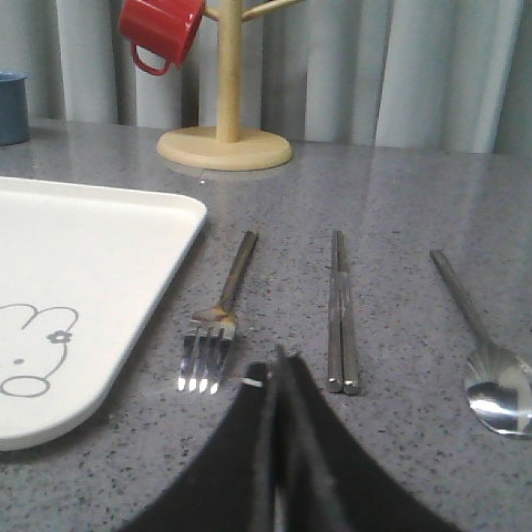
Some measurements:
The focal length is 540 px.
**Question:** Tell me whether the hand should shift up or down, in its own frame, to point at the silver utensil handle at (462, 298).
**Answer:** Down

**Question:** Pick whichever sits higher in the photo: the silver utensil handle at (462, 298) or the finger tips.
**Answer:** The silver utensil handle at (462, 298)

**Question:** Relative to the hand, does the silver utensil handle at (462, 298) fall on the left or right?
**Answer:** Right

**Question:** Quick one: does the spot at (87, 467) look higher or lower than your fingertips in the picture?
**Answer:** Lower

